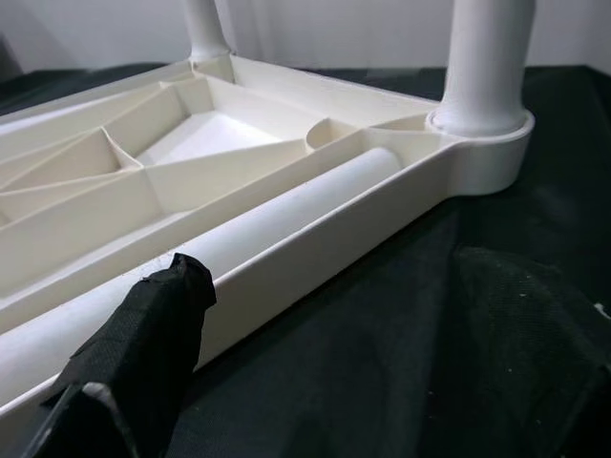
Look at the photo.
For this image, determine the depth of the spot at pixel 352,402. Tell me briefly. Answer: The camera is separated from the spot at pixel 352,402 by 13.4 cm.
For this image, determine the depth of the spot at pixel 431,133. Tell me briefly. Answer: The camera is separated from the spot at pixel 431,133 by 20.8 cm.
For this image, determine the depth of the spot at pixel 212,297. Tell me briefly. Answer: The camera is separated from the spot at pixel 212,297 by 10.4 cm.
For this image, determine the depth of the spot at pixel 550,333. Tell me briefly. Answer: The camera is separated from the spot at pixel 550,333 by 6.6 cm.
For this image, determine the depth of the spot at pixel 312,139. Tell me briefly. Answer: The camera is separated from the spot at pixel 312,139 by 24.3 cm.
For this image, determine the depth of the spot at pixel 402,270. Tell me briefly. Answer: The camera is separated from the spot at pixel 402,270 by 17.9 cm.
